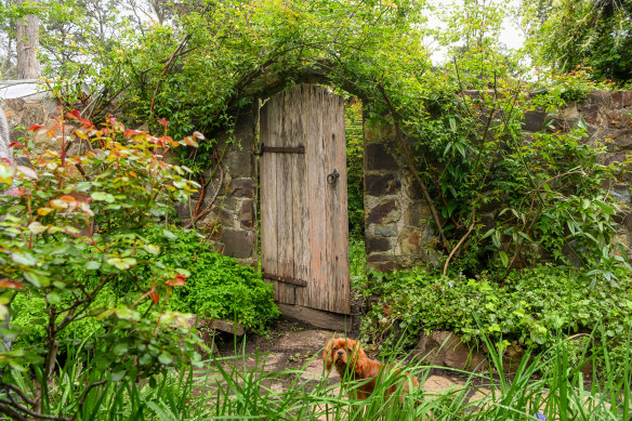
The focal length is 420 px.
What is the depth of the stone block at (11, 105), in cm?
390.8
